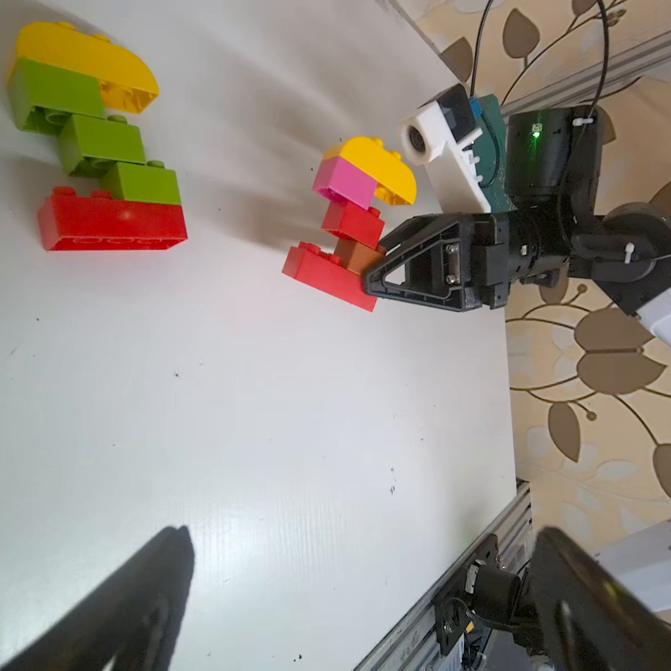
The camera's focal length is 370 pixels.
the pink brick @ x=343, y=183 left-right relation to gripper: Left.
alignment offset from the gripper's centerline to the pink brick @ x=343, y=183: Left by 1.3 centimeters, then up by 5.9 centimeters.
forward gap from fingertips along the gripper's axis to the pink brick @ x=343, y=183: 21.1 centimeters.
